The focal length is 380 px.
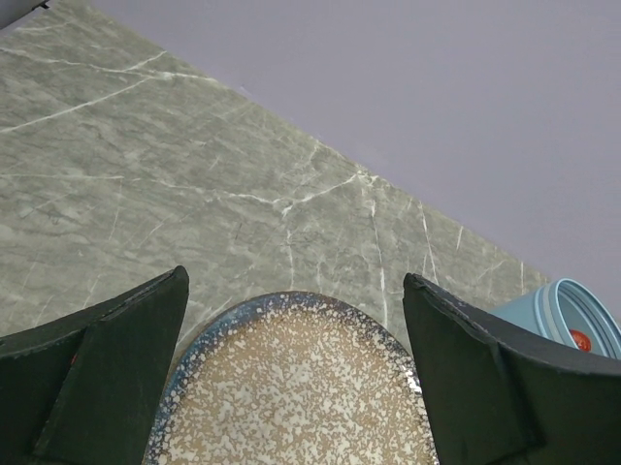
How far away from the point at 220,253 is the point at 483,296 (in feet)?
1.303

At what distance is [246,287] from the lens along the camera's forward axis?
1.176 ft

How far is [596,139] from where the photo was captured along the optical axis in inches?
19.26

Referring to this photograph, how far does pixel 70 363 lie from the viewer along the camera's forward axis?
3.06 inches

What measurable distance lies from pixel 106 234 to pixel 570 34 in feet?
1.668

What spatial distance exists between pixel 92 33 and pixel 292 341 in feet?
1.325

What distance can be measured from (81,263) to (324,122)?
355mm

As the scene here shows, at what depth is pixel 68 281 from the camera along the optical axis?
11.11 inches

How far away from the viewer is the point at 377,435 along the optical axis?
0.340 metres

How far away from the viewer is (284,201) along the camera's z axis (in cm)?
44.4

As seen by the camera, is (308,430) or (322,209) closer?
(308,430)

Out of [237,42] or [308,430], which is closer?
[308,430]

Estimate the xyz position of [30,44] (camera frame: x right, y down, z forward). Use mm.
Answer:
(-276, -189, 372)

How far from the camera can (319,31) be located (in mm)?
442

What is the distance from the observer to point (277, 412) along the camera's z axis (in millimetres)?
303

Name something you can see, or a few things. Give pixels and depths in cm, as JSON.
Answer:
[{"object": "bare speckled plate", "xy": [291, 387], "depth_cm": 32.0}]

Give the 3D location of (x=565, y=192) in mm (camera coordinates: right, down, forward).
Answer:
(381, -64, 559)

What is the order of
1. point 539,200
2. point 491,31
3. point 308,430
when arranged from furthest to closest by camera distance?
point 539,200
point 491,31
point 308,430
